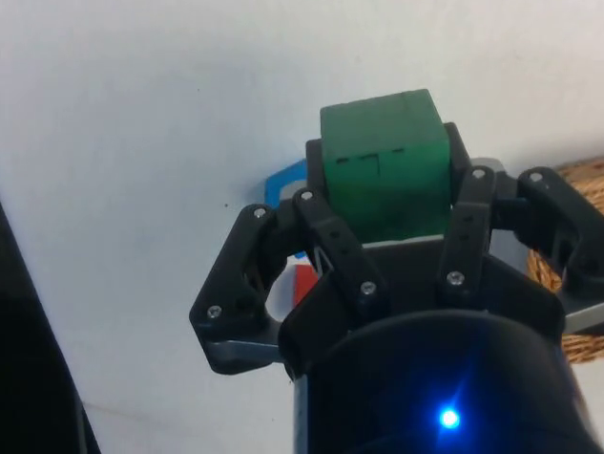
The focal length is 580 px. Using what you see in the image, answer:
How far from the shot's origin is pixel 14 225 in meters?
0.479

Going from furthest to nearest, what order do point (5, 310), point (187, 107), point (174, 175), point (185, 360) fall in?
point (185, 360) > point (5, 310) > point (174, 175) > point (187, 107)

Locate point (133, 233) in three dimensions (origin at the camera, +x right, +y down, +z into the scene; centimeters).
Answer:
(-14.1, 0.6, 48.7)

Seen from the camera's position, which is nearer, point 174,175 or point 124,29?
point 124,29

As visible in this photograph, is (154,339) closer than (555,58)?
No

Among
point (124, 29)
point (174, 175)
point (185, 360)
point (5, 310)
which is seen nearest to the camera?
point (124, 29)

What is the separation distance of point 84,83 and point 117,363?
0.952ft

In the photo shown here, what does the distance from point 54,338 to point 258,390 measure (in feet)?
0.675

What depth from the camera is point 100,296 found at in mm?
526

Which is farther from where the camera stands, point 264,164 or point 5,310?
point 5,310

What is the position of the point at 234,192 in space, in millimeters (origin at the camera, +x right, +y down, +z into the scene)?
(-54, -28, 465)

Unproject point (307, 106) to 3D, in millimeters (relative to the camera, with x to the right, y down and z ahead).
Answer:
(4, -87, 424)

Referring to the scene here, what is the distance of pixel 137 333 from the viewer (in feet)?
1.818

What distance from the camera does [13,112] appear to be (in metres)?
0.423

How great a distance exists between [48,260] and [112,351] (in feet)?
0.387

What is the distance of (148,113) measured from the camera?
1.394 ft

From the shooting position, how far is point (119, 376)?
588 millimetres

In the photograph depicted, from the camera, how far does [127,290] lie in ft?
1.713

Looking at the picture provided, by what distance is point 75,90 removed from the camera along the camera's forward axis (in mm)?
415

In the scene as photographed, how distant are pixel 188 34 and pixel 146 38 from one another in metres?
0.028

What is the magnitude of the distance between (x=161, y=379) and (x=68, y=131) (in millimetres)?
279

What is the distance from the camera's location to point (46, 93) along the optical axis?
0.415 metres

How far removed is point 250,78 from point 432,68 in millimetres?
128
